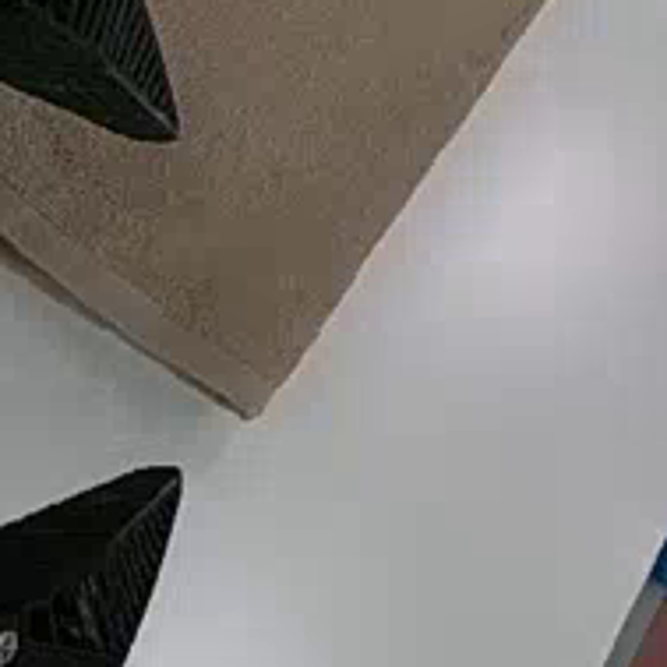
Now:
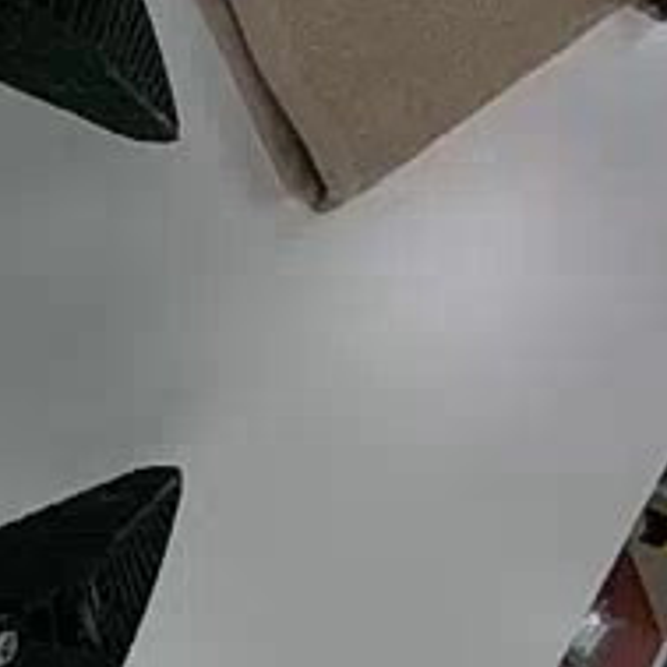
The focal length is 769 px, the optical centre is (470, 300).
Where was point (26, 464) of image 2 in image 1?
[127, 410]
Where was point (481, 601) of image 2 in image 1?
[558, 520]
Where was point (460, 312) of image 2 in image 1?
[503, 252]
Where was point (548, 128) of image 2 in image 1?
[573, 67]
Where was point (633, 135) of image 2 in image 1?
[665, 63]
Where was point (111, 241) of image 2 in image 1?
[172, 218]
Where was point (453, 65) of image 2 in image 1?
[465, 20]
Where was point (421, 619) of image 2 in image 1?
[500, 537]
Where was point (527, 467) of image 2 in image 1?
[590, 393]
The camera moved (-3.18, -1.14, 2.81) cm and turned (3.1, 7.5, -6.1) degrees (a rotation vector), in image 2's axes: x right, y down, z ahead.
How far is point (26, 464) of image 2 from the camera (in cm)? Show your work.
In image 1: (127, 410)
Lens distortion: small
Corrected for the turn = (127, 410) rotated by (-3.1, -7.5, 6.1) degrees = (-19, 417)
Disparity in y = 417 - 464 = -47 px
Pixels from centre = 417 - 300 = 117 px
Depth = (focal length * move down - pixels from centre * move ahead) / disparity = (769 * (-1.14) - 117 * 2.81) / (-47) = (-876.66 - 328.77) / (-47) = -1205.43 / (-47) = 25.6 cm
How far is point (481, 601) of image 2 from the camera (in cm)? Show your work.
In image 1: (558, 520)
Lens distortion: small
Corrected for the turn = (558, 520) rotated by (-3.1, -7.5, 6.1) degrees = (431, 568)
Disparity in x = 431 - 481 = -50 px
Pixels from centre = 431 - 470 = -39 px
Depth = (focal length * move right - pixels from centre * move ahead) / disparity = (769 * (-3.18) - (-39) * 2.81) / (-50) = (-2445.42 - (-109.59)) / (-50) = -2335.83 / (-50) = 46.7 cm
